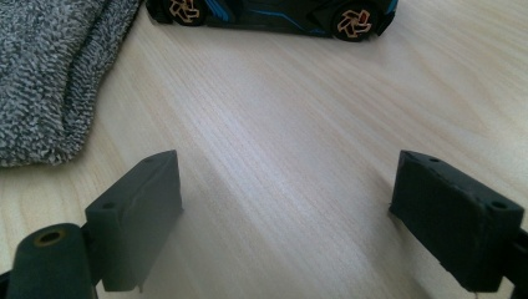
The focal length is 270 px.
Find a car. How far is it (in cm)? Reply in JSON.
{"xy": [346, 20], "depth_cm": 13.8}
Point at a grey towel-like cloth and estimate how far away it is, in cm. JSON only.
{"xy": [61, 35], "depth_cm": 11.0}
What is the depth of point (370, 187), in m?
0.11
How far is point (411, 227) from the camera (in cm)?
8.0
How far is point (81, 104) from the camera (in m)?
0.12
